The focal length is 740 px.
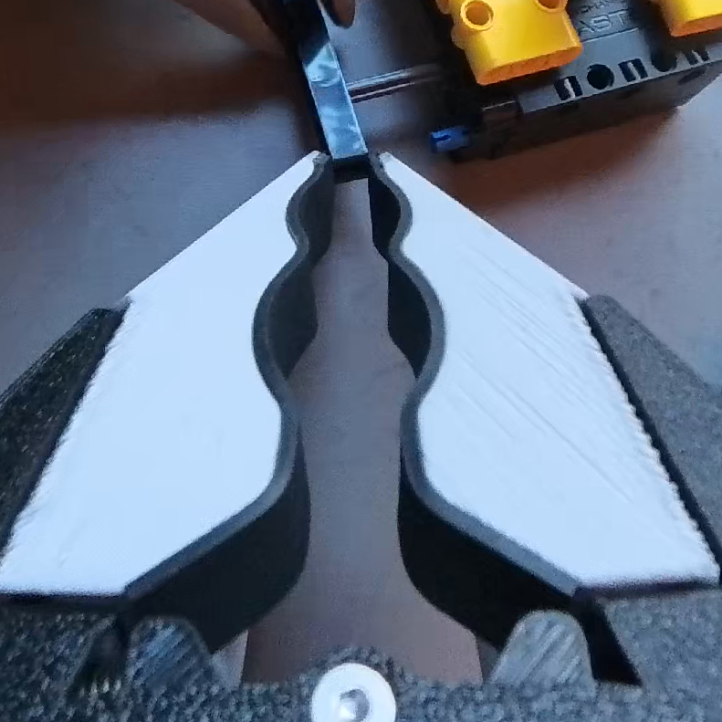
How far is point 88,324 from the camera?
0.306 feet

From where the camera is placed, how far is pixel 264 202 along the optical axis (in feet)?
0.380

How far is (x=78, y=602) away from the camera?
6.7 cm

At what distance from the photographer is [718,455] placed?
7.8cm

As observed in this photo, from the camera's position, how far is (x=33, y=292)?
149mm

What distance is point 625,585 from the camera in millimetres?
68

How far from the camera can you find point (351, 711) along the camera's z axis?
6.2 cm

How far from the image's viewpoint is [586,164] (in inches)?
6.77
